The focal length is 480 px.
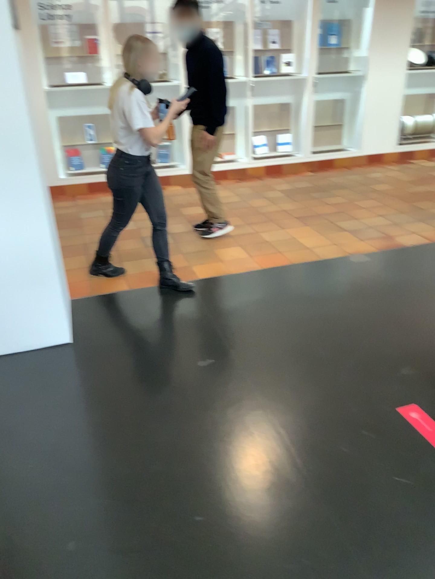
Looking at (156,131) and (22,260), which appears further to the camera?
(156,131)

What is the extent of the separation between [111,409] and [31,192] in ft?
3.62

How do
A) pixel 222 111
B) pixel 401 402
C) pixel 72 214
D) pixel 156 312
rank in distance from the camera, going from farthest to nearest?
1. pixel 72 214
2. pixel 222 111
3. pixel 156 312
4. pixel 401 402

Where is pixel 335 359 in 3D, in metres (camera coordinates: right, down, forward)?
(0.62, 0.40, 2.52)

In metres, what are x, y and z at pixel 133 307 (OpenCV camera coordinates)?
(-0.53, 0.16, 3.10)

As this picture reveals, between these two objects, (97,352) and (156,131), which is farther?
(156,131)

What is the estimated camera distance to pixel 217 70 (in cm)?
362

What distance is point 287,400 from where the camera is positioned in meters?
2.24

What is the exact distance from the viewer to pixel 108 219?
3311mm

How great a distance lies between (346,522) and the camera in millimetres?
1643

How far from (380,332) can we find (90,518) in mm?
1813

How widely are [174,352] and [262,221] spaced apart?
2.30 metres

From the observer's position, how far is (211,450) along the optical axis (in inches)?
77.3

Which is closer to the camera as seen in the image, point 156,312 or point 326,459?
point 326,459

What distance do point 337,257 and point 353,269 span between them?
0.77 feet

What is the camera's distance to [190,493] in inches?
69.7

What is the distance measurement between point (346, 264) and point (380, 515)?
86.4 inches

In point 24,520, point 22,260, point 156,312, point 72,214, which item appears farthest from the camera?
point 72,214

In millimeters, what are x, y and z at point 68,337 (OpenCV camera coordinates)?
(-841, 305, 2723)

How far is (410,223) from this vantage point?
4.34m

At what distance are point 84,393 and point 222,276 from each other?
1.49 meters

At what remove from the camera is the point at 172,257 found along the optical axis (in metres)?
3.82

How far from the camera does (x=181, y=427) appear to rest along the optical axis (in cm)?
209
